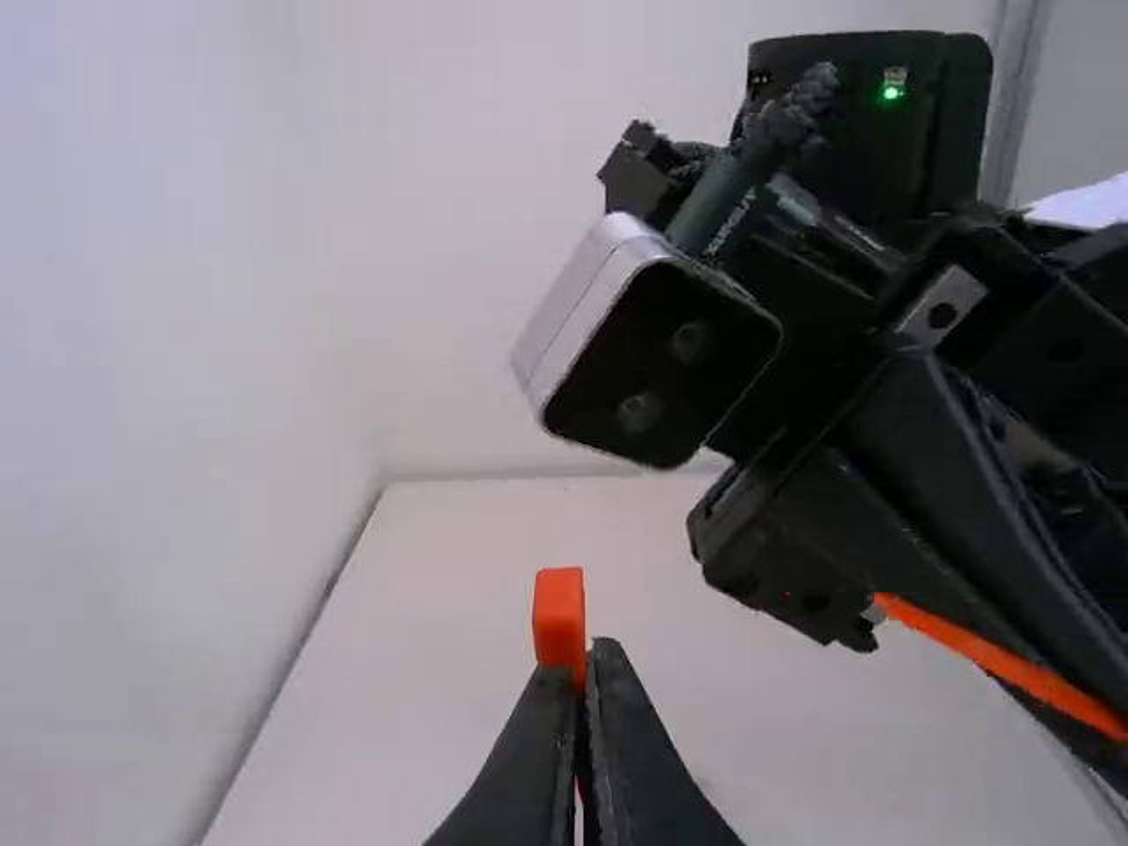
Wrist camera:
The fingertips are 41.4cm off the table.
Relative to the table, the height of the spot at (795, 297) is 44.4cm.
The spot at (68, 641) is 20.0cm above the table.
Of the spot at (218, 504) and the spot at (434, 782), the spot at (434, 782) is lower.
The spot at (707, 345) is 44.1cm above the table.
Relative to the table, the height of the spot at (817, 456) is 41.6cm.
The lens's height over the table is 48.5cm.
